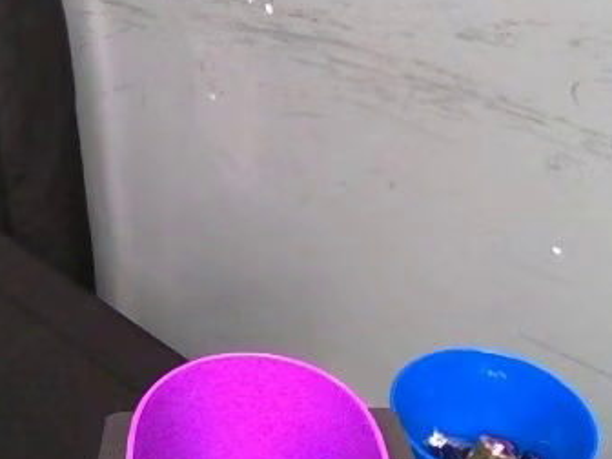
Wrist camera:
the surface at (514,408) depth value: 0.270 metres
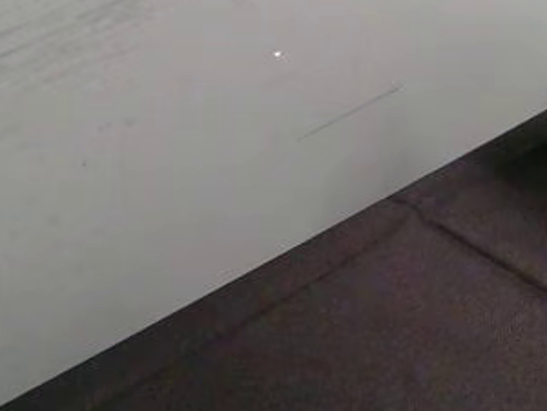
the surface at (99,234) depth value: 0.696 metres
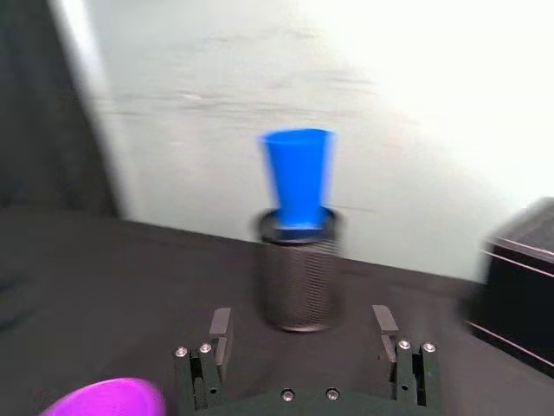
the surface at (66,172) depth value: 0.818 metres
